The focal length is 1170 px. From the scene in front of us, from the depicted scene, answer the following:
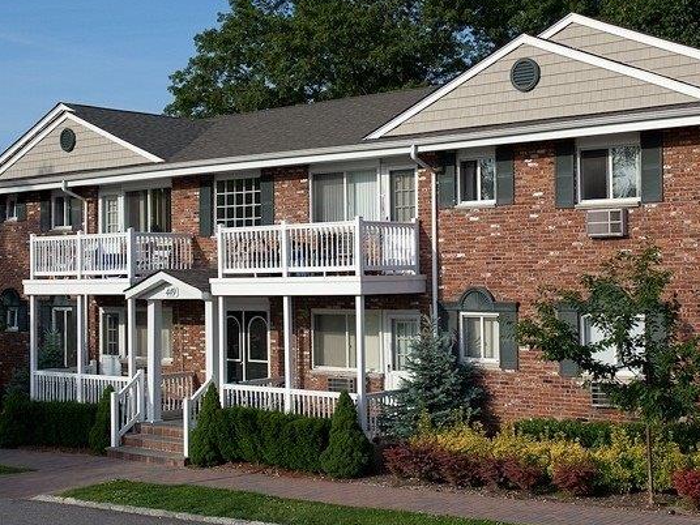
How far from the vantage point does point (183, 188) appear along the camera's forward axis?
24.9 m

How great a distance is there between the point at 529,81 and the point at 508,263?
3101 mm

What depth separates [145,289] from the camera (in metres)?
22.9

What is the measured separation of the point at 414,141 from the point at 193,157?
237 inches

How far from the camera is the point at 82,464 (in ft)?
71.2

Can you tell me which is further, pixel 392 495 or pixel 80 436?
pixel 80 436

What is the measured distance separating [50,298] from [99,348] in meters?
2.08

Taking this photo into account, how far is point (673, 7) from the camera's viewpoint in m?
32.6

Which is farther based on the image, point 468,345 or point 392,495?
point 468,345

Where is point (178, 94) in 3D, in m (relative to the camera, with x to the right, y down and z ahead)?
(-6.87, -6.71, 46.71)

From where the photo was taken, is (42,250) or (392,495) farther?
(42,250)

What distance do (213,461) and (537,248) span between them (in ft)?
22.4

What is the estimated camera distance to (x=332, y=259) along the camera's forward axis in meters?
20.5

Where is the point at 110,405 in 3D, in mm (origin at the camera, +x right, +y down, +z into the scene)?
(-4653, 2777, 22750)

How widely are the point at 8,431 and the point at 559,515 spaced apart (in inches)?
526

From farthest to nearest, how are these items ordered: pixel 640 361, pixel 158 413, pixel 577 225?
pixel 158 413
pixel 577 225
pixel 640 361

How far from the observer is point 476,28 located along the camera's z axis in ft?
143

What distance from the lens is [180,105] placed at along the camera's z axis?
46.5 meters

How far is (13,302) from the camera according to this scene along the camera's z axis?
92.4 ft

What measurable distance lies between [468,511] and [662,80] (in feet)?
24.3

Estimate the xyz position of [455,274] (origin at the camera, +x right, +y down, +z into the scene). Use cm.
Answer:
(186, 22, 2069)

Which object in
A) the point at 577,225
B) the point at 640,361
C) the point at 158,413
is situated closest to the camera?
the point at 640,361

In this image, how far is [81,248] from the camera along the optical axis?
24767 millimetres
